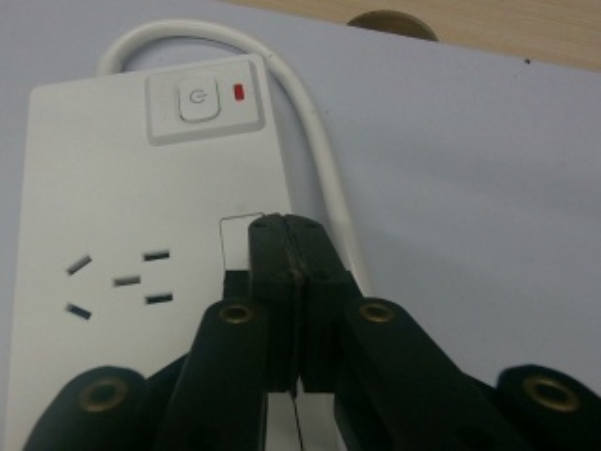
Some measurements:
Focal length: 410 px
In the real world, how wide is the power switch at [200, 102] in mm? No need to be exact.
13 mm
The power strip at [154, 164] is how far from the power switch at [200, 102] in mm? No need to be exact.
26 mm
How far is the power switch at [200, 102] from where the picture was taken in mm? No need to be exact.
136 mm
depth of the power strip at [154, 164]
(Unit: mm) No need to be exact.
131 mm
